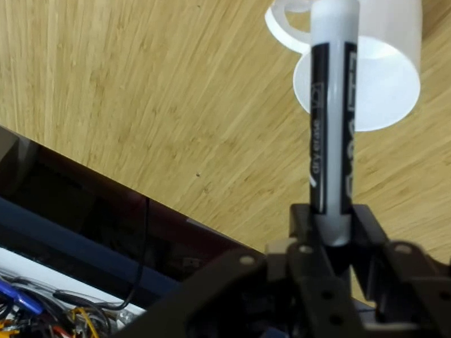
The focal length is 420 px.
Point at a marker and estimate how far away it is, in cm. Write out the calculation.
Position in the image: (334, 119)
Opposite edges: (311, 120), (354, 121)
Apparent span = √((354 − 311)² + (121 − 120)²) = 43 px
Real span ≈ 1.5 cm
Distance = focal length × real span / apparent span = 420 × 1.5 / 43 = 14.7 cm
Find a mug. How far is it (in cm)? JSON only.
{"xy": [391, 87], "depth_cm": 24.6}
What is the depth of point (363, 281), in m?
0.151
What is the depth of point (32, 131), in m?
0.554
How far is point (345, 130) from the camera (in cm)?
15.1
